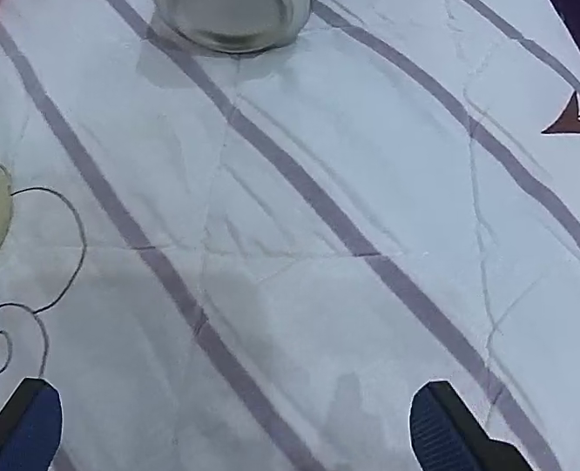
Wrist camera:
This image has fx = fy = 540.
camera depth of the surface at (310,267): 183 mm.
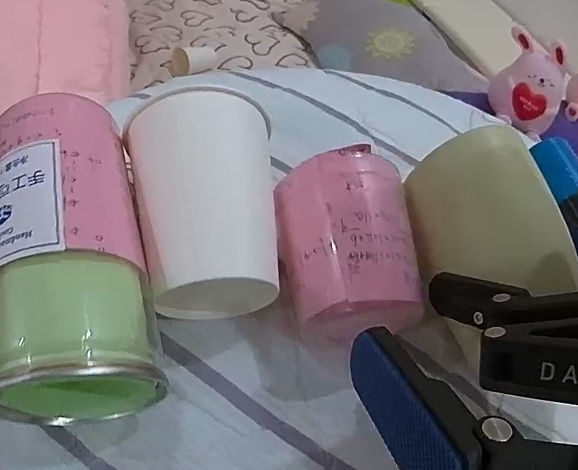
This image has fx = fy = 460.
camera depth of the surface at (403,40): 1018 mm.
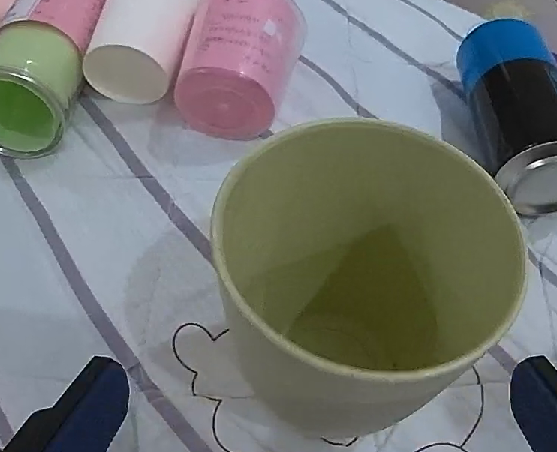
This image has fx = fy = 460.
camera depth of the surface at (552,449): 79 mm.
